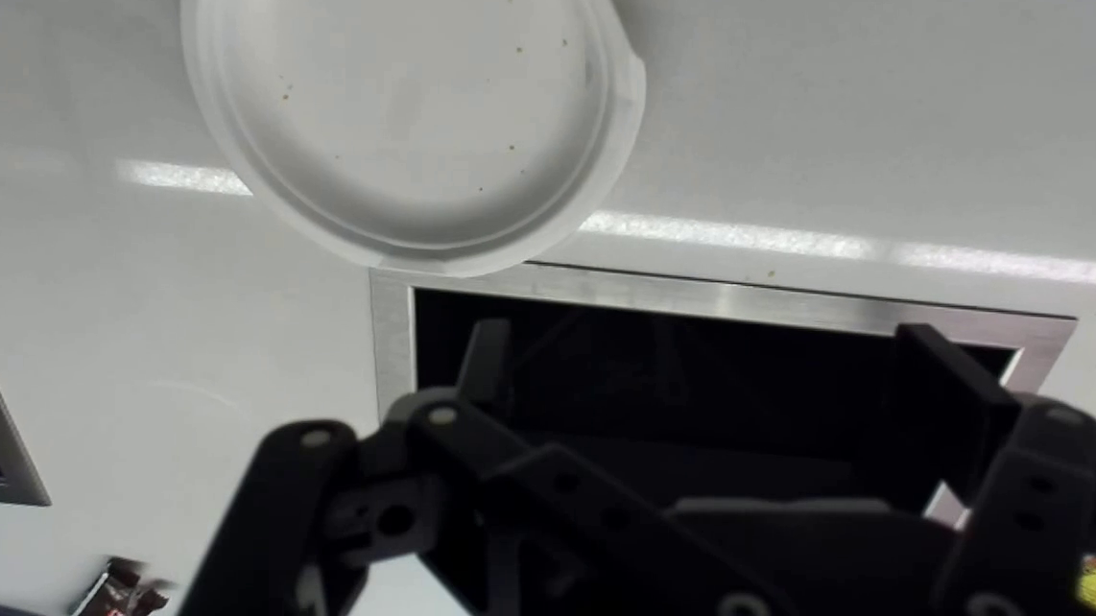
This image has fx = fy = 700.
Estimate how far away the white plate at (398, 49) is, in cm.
24.8
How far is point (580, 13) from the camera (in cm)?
22.7
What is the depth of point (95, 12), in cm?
23.7
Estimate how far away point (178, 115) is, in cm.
25.6
